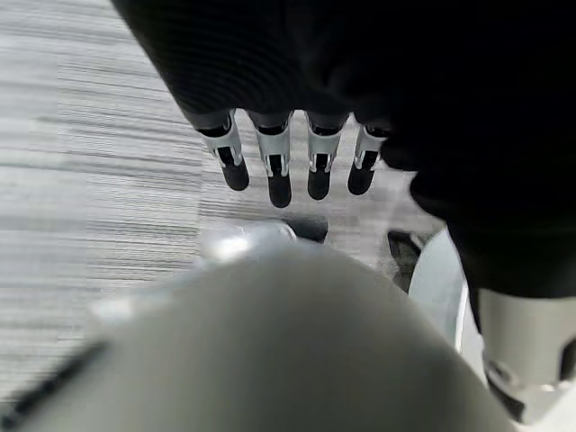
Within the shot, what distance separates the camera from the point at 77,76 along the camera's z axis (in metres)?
0.557

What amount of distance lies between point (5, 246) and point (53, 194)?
0.389ft

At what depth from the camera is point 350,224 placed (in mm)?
602

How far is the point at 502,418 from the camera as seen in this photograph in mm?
123

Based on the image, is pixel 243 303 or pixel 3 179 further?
pixel 3 179

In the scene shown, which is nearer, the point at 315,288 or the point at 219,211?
the point at 315,288

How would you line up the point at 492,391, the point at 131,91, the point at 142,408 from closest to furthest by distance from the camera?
1. the point at 492,391
2. the point at 142,408
3. the point at 131,91

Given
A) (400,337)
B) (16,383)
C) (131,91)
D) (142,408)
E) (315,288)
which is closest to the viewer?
(142,408)

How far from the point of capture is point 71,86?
552mm

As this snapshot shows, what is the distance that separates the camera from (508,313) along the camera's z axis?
0.069 meters

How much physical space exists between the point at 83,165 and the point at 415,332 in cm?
63.1

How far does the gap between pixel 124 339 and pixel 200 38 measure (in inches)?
5.90

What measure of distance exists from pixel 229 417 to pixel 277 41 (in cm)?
12.8

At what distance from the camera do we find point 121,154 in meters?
0.550

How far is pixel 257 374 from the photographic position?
0.125 m

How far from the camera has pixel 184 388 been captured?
0.124 m

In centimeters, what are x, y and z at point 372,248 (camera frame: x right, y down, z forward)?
(16.6, 3.6, 60.0)

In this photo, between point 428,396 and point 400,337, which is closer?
point 428,396

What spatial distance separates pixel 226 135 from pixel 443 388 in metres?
0.148

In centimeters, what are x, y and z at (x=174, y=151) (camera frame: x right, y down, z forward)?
(-24.1, -16.2, 56.8)

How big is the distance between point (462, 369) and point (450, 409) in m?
0.024

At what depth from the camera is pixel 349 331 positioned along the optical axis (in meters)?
0.145

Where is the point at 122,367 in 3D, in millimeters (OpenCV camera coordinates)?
(-82, 65, 136)
